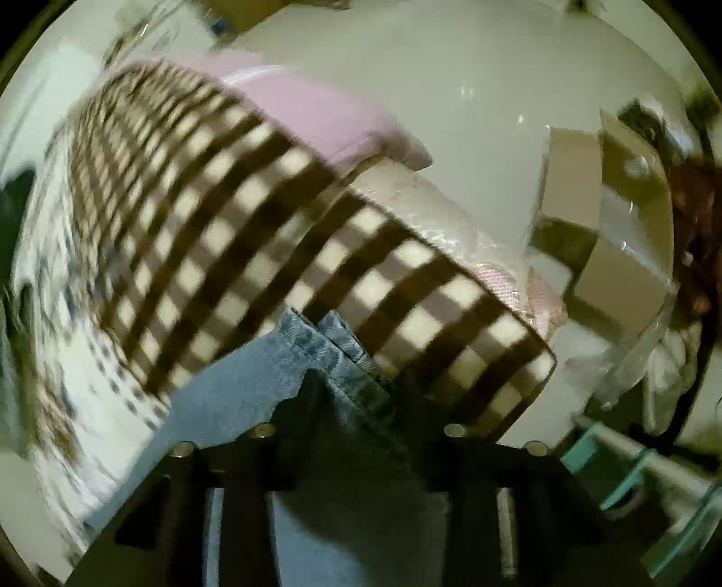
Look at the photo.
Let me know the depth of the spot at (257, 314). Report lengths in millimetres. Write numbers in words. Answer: one hundred forty-eight millimetres
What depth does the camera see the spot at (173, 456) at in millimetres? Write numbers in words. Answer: sixty-two millimetres
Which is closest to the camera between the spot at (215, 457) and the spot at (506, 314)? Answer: the spot at (215, 457)
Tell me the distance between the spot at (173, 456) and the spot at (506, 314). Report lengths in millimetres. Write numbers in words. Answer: one hundred sixty-one millimetres
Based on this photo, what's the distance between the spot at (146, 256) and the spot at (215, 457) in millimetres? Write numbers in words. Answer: one hundred fifty-four millimetres
